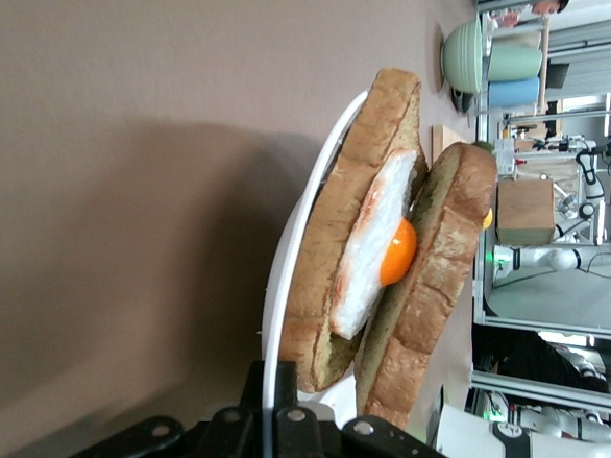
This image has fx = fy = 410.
Operator: The fried egg at 397,251 nearer to the lens than the surface at 513,453? (Y/N)
Robot: Y
Operator: I want to know how far the surface at 322,20 is from the camera. Use a full sentence.
Robot: The surface at 322,20 is at a depth of 271 millimetres.
Operator: Estimate the distance from the camera to the surface at 77,179. Use a full sentence.
Robot: The range from the camera to the surface at 77,179 is 117 millimetres.
Operator: Which has the larger distance to the camera, the surface at 173,286 or the surface at 90,355? Use a full sentence.
Robot: In terms of distance to the camera, between the surface at 173,286 and the surface at 90,355 the larger belongs to the surface at 173,286.
Operator: the depth at the surface at 296,53? Use a full sentence.
Robot: Measured from the camera, the surface at 296,53 is 239 millimetres away.
Operator: Let me know the depth of the surface at 59,270. Use a full sentence.
Robot: In camera coordinates, the surface at 59,270 has a depth of 113 millimetres.
